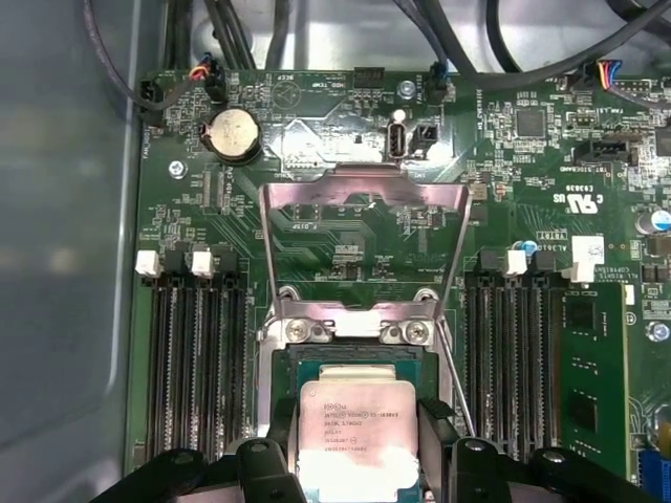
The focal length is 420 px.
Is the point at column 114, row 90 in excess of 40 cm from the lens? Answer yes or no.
no

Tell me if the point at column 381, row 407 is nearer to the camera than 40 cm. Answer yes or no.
yes

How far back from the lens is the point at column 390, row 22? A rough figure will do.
19 cm

